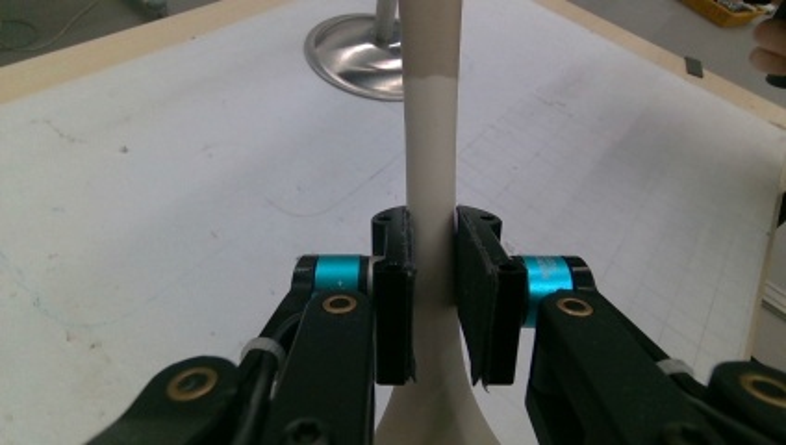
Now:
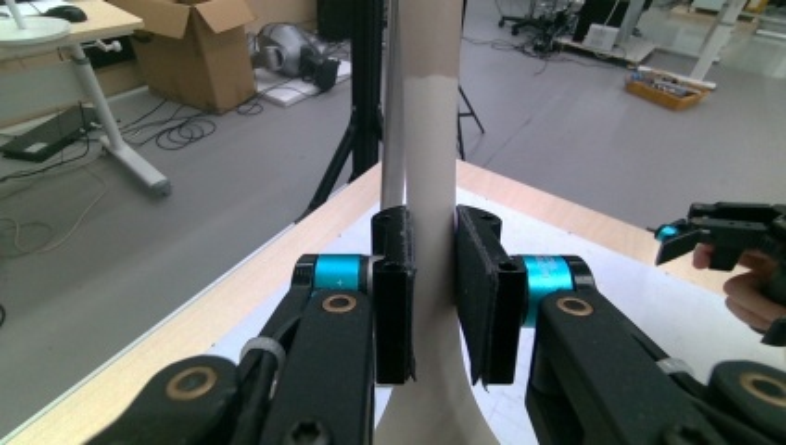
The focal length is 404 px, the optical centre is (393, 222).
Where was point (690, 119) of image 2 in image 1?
[735, 38]
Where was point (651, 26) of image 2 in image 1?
out of view
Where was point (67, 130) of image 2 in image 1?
out of view
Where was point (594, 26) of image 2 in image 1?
out of view
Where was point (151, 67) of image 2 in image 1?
out of view
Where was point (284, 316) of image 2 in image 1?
on the gripper
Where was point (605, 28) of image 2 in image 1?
out of view
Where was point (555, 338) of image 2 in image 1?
on the gripper
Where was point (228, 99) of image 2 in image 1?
out of view
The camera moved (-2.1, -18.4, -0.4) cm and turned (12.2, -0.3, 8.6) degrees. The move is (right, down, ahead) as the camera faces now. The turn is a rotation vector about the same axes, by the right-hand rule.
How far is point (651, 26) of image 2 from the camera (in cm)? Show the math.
In image 1: out of view, so can't triangulate
Depth by eye ≈ 352.9 cm
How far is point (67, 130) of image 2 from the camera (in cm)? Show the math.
In image 1: out of view, so can't triangulate
Depth by eye ≈ 180.8 cm
